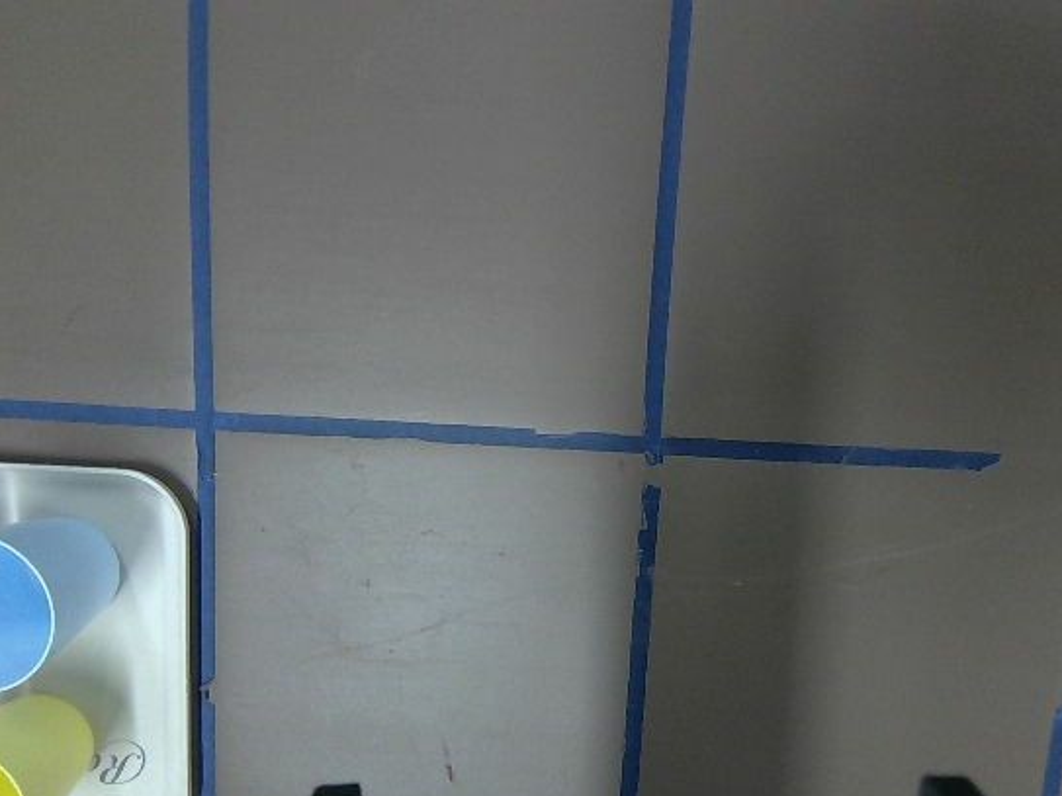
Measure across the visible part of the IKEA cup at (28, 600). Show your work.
True span ≈ 7.4 cm
Edges: (28, 521), (28, 677)
Span in the image = 677 - 521 = 156 px
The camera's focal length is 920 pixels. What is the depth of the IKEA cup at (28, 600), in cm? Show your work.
Distance from the camera = focal length × true span / span in the image = 920 × 7.4 / 156 = 43.6 cm
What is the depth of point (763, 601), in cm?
49.7
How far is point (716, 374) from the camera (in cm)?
47.2
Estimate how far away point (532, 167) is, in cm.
45.2
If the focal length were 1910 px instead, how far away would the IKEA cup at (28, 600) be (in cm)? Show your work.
Distance from the camera = focal length × true span / span in the image = 1910 × 7.4 / 156 = 90.6 cm
